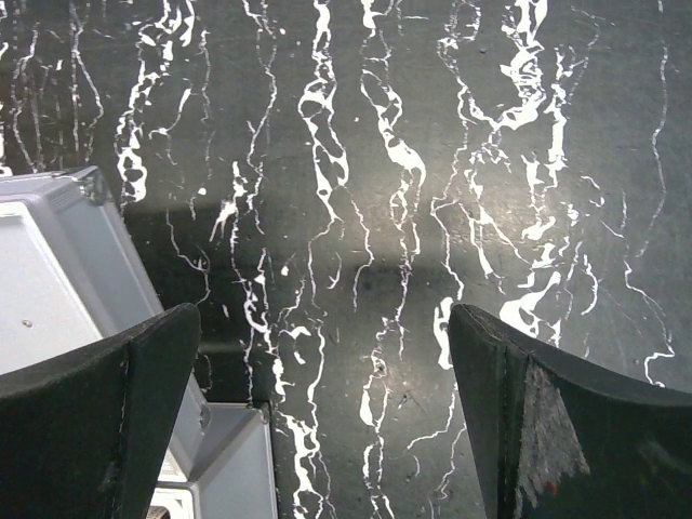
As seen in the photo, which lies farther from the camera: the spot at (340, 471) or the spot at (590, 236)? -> the spot at (340, 471)
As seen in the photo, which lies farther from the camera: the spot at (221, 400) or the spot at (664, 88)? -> the spot at (221, 400)
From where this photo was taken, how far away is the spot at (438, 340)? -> ~30.8 centimetres
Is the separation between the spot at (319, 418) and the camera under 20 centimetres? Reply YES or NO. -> NO
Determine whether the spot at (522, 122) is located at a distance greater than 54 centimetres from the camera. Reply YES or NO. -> NO
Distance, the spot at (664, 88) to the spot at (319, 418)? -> ~32.8 centimetres
